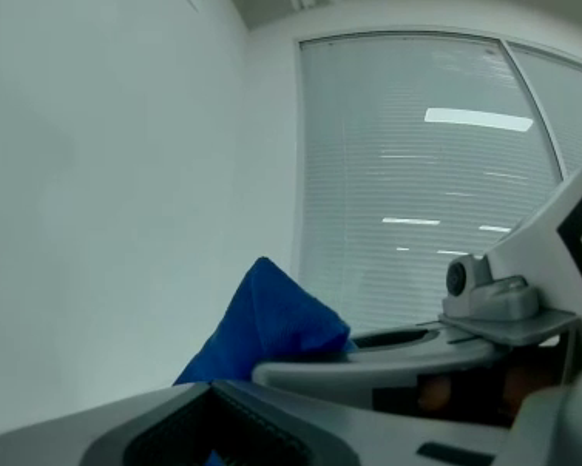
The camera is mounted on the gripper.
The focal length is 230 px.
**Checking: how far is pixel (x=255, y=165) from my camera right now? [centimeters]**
Maybe 97.0 centimeters.

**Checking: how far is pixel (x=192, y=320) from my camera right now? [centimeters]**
Maybe 65.4 centimeters.

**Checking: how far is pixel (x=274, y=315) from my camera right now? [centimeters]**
Maybe 9.7 centimeters.

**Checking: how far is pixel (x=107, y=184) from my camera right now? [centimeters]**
Maybe 38.5 centimeters.

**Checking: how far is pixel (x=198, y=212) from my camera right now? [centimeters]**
Maybe 71.7 centimeters.

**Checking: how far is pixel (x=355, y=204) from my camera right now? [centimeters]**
Maybe 88.6 centimeters.

